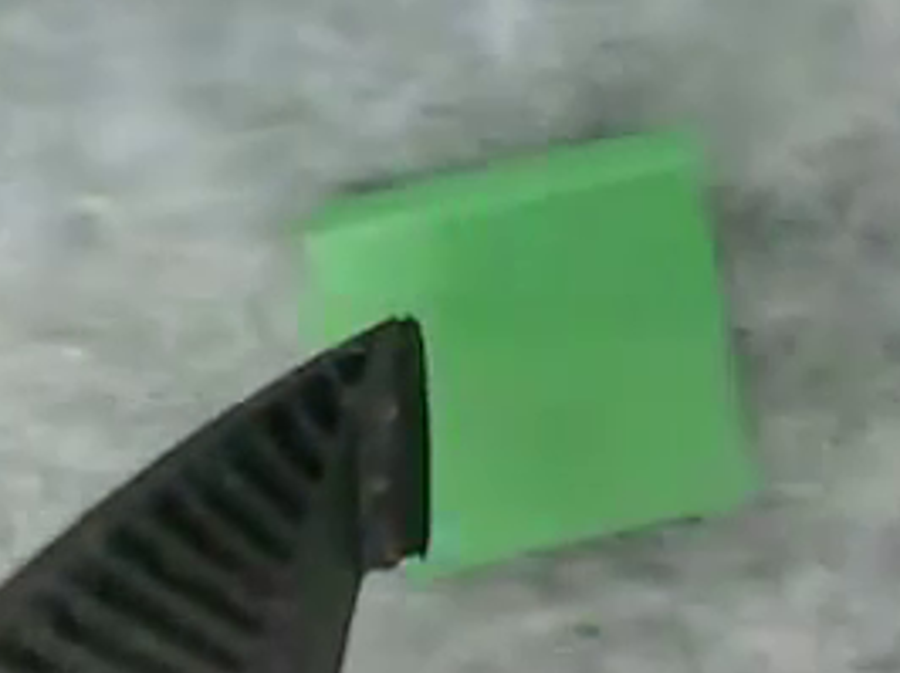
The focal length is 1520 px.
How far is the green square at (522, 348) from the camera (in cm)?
14.3
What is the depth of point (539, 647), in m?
0.153
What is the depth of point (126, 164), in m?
0.137
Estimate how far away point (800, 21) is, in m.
0.141
